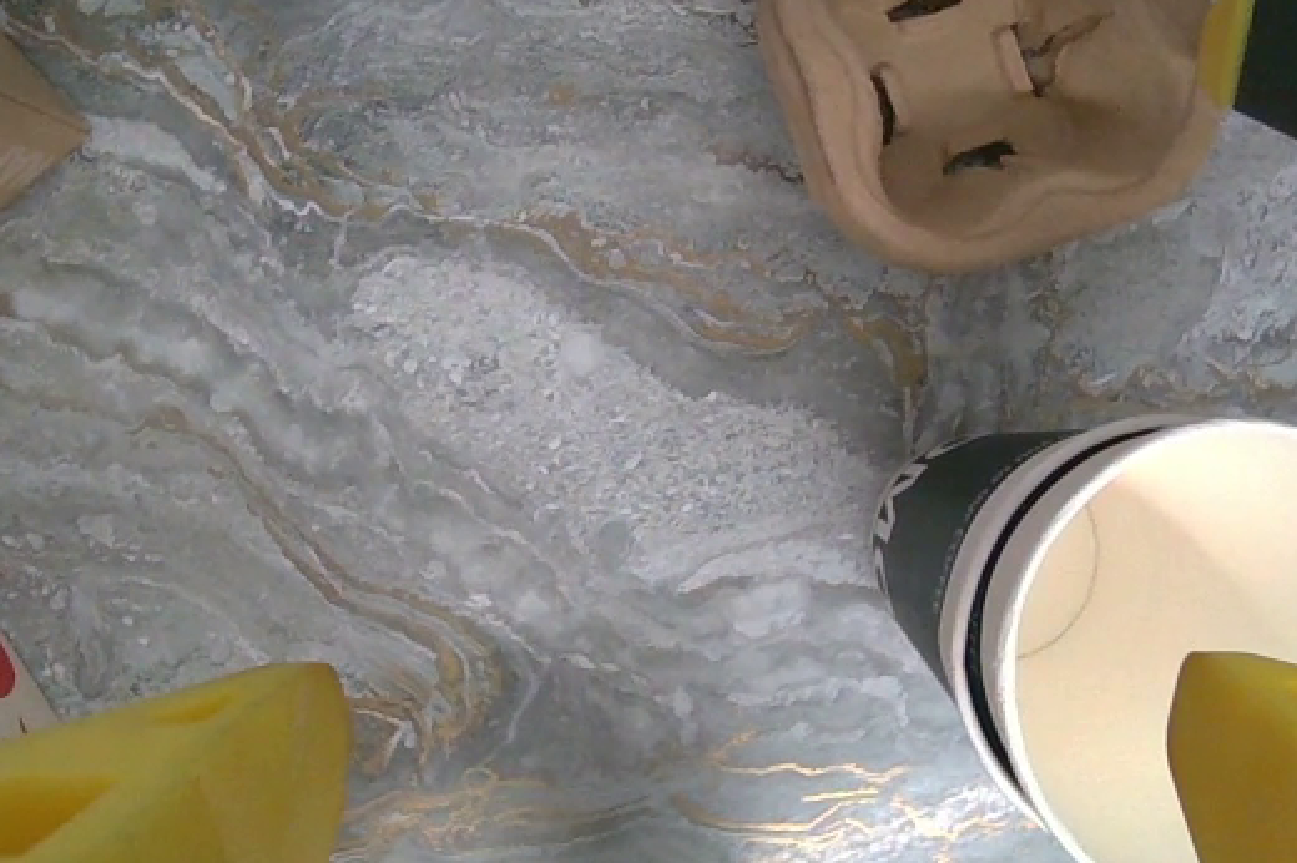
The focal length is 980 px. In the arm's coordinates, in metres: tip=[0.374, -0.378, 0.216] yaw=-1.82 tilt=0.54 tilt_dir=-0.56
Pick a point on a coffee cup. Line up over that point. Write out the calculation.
Coffee cup: at (1128, 619)
Where the gripper would land: (637, 508)
Offset right in the image ≈ 0.128 m
Offset up in the image ≈ -0.028 m
Image right, in the arm's axes = (cos(yaw), sin(yaw)) = (cos(-1.82), sin(-1.82)) = (-0.247, -0.969)
Image up, in the arm's axes = (-sin(yaw), cos(yaw)) = (0.969, -0.247)
Move = offset right × image right + offset up × image up = 0.128 × (-0.247, -0.969) + (-0.028) × (0.969, -0.247) = (-0.059, -0.117) m
Target = tip + move = (0.374, -0.378) + (-0.059, -0.117) = (0.315, -0.495) m
Distance to move = √((-0.059)² + (-0.117)²) = 0.131 m
Already lined up (within 0.02 m)? 0.131 ≥ 0.02, so no
